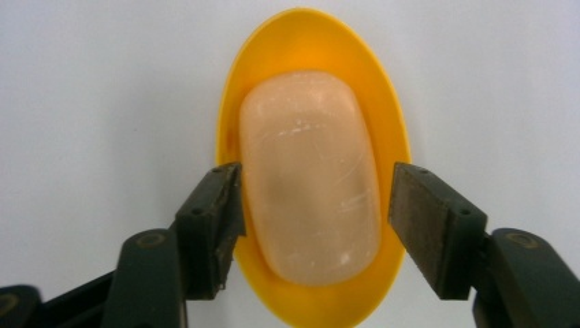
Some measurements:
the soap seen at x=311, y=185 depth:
138 millimetres
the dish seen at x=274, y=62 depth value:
162 millimetres
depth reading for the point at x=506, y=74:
176 millimetres
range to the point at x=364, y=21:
171 millimetres
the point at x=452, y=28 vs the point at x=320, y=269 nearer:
The point at x=320, y=269
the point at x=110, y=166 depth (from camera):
168 millimetres
